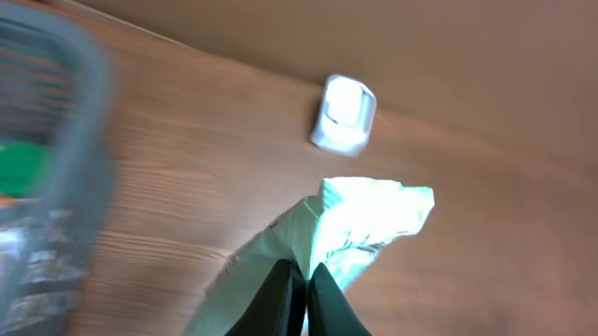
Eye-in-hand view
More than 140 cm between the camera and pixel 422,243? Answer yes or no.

No.

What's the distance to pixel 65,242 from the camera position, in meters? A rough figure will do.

About 0.38 m.

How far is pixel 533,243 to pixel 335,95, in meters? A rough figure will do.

About 0.61 m.

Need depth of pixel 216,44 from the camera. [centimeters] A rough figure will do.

About 62 cm.

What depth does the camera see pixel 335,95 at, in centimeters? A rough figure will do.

About 58 cm.

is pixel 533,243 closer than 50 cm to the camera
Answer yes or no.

No.

